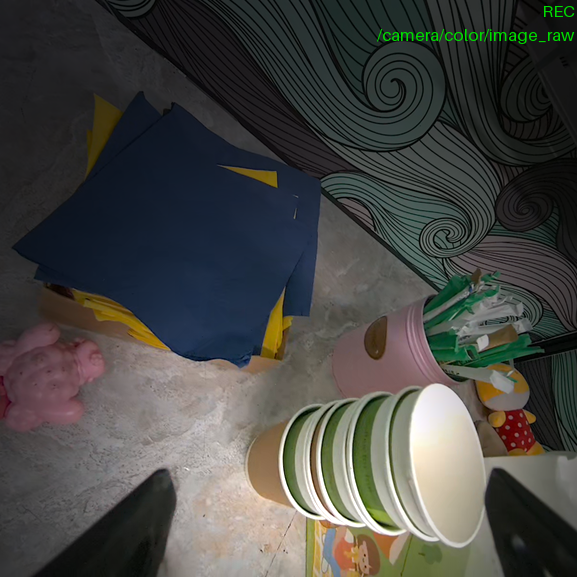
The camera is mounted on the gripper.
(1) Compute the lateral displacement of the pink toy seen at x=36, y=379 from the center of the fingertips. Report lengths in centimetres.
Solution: left by 20.3 cm
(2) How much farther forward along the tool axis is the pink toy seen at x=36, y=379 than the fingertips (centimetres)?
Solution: 11.8 cm
